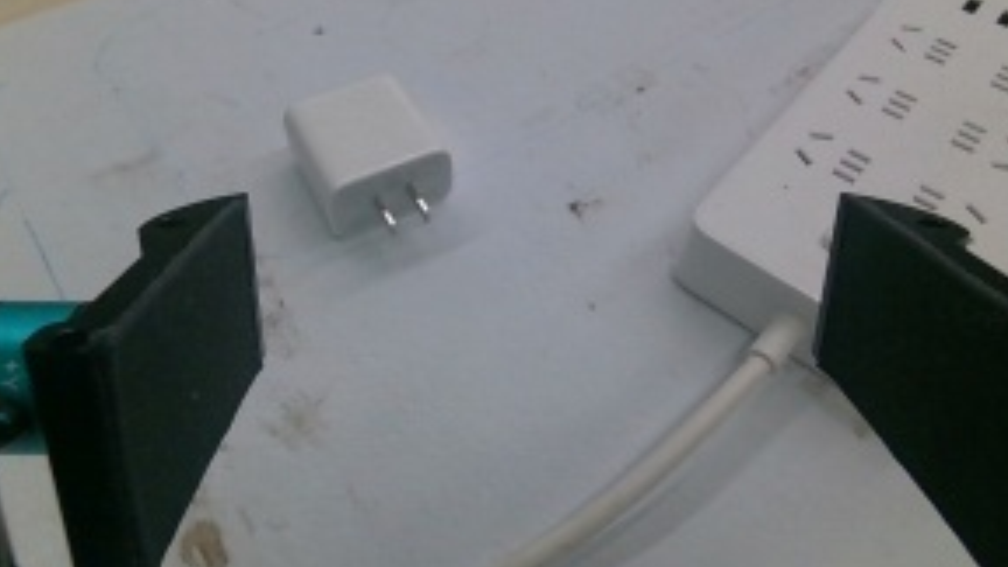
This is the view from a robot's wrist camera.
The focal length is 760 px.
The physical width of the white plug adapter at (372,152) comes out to 4.8 cm.
